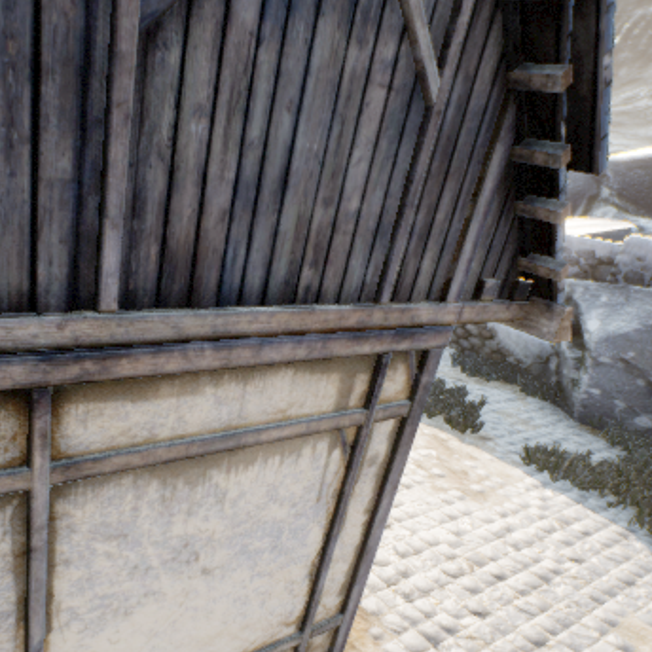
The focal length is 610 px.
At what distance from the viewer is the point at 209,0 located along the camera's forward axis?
2.26 m

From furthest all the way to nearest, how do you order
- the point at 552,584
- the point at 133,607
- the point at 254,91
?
the point at 552,584 → the point at 133,607 → the point at 254,91

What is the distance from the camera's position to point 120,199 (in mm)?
2194

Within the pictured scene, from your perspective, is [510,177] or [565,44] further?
[510,177]

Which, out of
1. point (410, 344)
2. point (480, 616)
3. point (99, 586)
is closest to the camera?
point (99, 586)

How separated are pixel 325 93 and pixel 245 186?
51cm

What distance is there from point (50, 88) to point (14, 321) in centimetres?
75

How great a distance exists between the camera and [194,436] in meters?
2.80

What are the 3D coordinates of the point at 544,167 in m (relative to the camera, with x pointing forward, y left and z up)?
(3.79, -1.17, 0.83)

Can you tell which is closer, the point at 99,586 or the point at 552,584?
the point at 99,586

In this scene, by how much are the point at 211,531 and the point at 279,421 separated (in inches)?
27.8

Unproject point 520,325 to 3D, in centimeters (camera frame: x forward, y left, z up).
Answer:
(450, -131, -4)

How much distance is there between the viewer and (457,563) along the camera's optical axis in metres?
6.63

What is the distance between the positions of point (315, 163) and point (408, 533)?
530 centimetres

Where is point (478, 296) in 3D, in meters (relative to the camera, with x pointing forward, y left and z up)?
(4.03, -0.91, 0.14)

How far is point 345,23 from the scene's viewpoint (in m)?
2.70

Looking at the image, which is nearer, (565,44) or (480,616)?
(565,44)

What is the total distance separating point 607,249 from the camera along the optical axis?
1395 centimetres

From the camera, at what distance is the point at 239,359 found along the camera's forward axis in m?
2.78

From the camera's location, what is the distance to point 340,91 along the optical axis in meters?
2.79

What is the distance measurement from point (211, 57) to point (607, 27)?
6.12ft

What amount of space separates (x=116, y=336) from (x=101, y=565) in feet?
3.87

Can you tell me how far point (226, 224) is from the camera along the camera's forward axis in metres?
2.59
